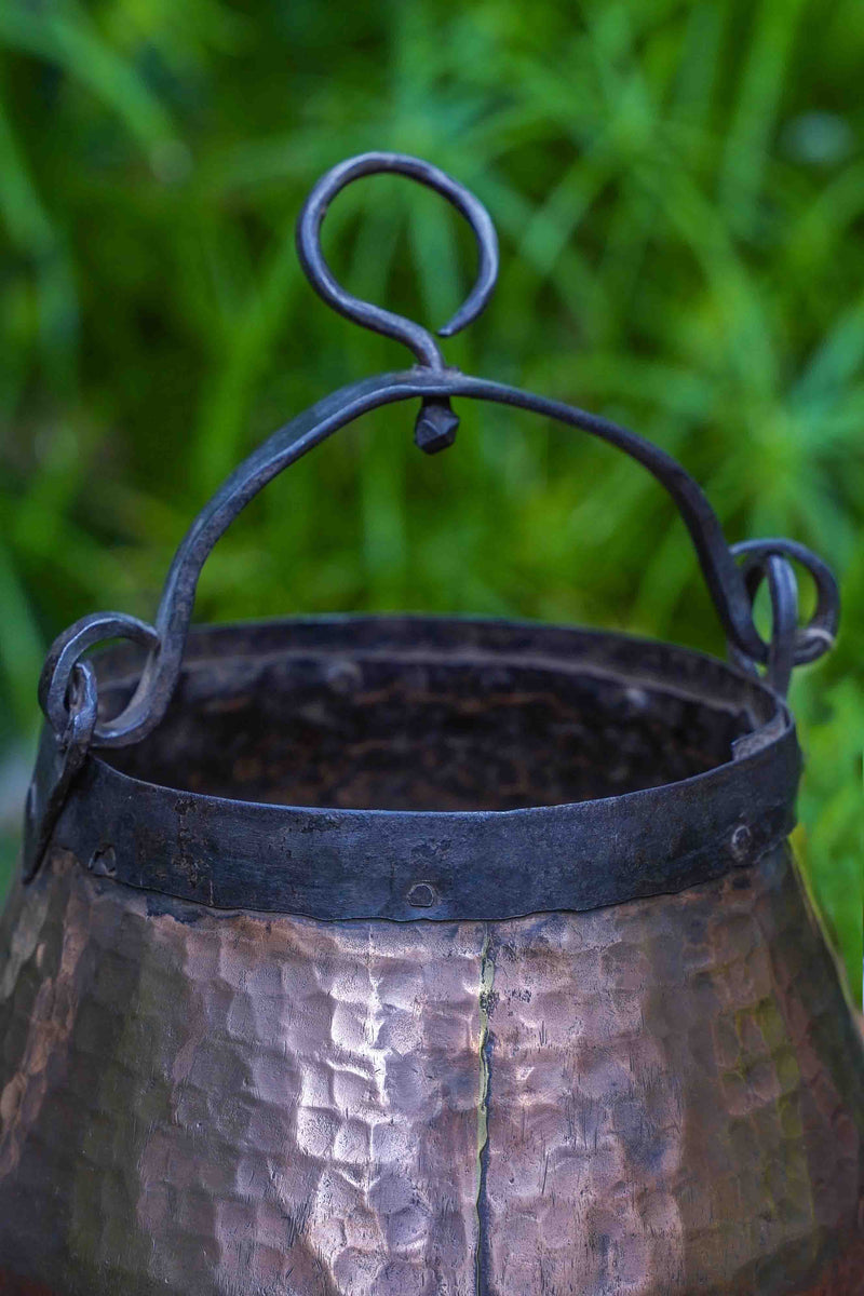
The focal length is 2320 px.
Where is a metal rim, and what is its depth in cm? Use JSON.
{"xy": [448, 840], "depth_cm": 59.6}
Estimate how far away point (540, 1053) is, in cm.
59.6
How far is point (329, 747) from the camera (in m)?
0.834
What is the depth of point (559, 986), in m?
0.601
